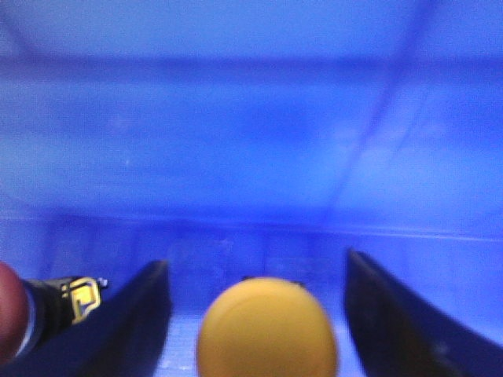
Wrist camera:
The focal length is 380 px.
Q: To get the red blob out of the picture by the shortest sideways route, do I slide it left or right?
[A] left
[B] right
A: A
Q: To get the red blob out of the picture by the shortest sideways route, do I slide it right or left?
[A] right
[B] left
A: B
